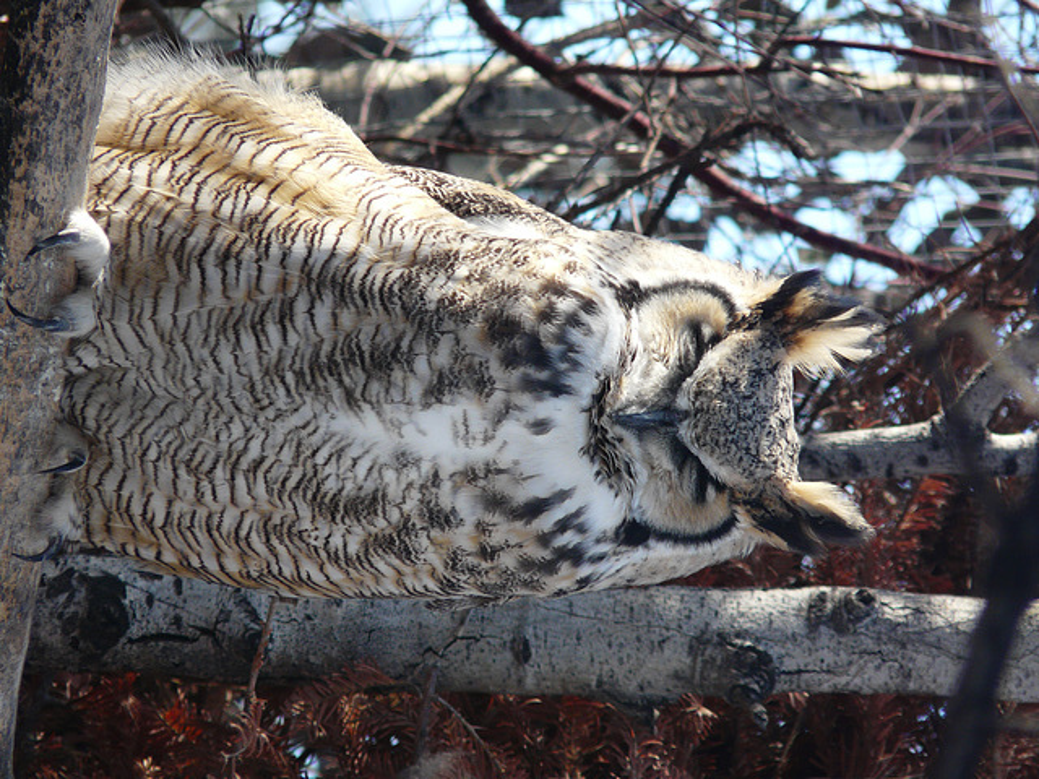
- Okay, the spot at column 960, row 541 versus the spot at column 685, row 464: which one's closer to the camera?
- The spot at column 685, row 464
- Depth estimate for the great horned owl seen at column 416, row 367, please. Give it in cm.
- 78.5 centimetres
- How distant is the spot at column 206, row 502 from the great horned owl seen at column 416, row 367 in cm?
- 14.9 centimetres
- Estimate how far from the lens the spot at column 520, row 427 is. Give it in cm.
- 78.3 centimetres
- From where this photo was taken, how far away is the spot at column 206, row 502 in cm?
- 82.9 centimetres
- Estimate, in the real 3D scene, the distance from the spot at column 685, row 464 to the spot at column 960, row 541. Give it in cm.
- 36.4 centimetres
